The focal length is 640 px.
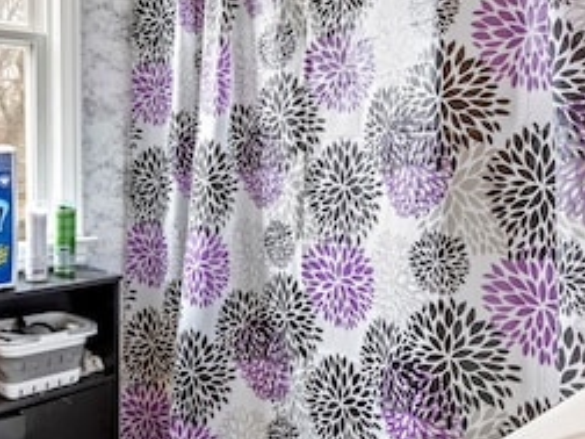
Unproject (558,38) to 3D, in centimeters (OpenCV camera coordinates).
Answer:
(46, -33, 118)

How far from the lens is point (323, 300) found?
1.60 m

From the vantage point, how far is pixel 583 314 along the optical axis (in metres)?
1.22

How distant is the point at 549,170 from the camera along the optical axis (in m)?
1.26

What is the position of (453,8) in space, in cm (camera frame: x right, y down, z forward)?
(32, -43, 131)

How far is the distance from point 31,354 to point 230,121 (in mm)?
804

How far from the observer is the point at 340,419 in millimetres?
1596

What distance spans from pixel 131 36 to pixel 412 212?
116 cm

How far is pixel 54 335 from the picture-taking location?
1644 mm

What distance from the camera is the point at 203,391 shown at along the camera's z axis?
1.84 metres

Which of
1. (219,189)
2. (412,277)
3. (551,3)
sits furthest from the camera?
(219,189)

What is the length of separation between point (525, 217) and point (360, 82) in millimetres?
467

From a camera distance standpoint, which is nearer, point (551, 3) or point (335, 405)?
point (551, 3)

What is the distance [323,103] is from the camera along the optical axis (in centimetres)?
156

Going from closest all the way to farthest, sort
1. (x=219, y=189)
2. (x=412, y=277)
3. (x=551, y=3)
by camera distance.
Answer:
(x=551, y=3), (x=412, y=277), (x=219, y=189)

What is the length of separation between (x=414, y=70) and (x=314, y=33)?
299 mm

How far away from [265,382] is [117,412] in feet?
1.49

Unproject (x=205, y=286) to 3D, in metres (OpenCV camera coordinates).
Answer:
(-0.25, 0.18, 1.80)

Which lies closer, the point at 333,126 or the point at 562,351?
the point at 562,351

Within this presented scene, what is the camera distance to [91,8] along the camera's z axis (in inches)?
75.6

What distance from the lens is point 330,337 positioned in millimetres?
1600

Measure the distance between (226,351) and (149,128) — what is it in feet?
2.43

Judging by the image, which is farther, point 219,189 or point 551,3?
point 219,189
